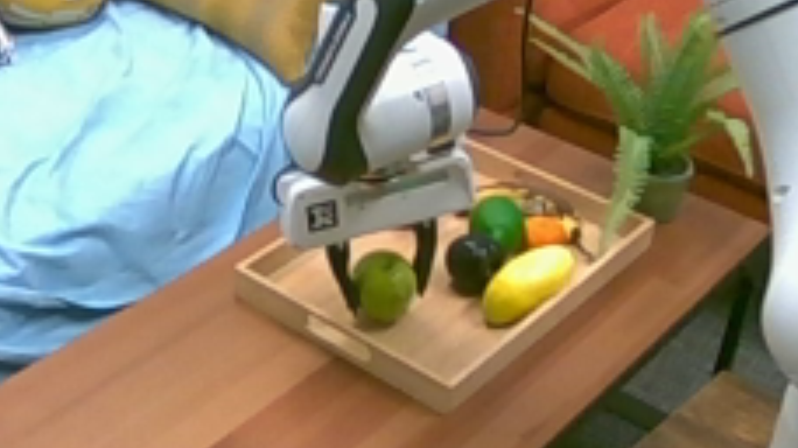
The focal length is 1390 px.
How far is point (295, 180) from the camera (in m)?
1.36
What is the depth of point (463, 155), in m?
1.37
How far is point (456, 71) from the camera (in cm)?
121.5
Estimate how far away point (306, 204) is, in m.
1.36
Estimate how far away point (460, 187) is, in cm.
139.1
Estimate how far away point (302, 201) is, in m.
1.36
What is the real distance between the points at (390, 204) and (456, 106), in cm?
18.8
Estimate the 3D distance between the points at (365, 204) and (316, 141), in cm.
20.4
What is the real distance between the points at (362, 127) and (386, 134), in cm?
3.6
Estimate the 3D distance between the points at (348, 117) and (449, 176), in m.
0.27
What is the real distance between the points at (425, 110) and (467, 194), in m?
0.22
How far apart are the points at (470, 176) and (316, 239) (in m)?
0.17
